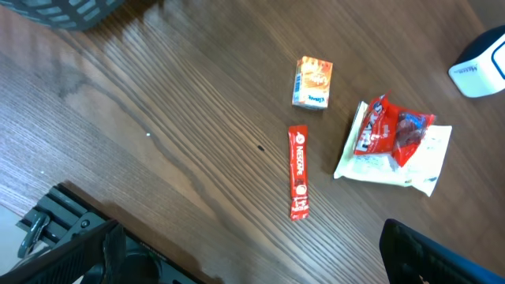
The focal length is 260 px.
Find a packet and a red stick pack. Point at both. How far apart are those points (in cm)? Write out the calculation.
Packet: pixel (312, 78), depth ≈ 39.6 cm
Red stick pack: pixel (298, 131), depth ≈ 41.3 cm
Gap in the image plane ≈ 8.3 cm
Depth gap = 41.3 - 39.6 = 1.7 cm
Total distance = sqrt(gap in the image plane^2 + depth gap^2) = sqrt(8.3^2 + 1.7^2) = 8.5 cm
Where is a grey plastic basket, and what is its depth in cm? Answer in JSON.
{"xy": [76, 15], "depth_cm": 27.2}
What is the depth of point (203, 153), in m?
0.380
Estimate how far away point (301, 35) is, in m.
0.418
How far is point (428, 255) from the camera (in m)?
0.070
